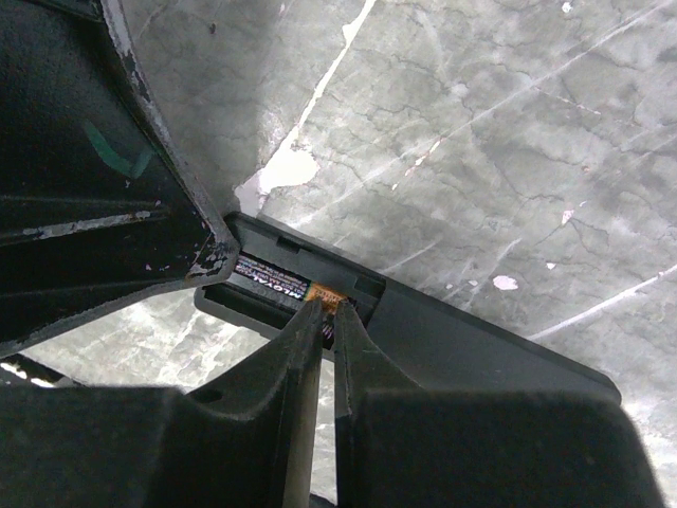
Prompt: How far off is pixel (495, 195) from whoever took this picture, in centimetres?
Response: 14.0 centimetres from the camera.

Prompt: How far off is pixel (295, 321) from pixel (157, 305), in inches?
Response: Straight line: 2.9 inches.

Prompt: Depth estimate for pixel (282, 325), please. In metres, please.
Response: Approximately 0.156 metres.

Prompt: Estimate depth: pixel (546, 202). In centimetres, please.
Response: Roughly 14.0 centimetres.

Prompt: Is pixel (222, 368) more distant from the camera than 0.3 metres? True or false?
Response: false

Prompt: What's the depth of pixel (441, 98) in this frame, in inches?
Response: About 5.1 inches.

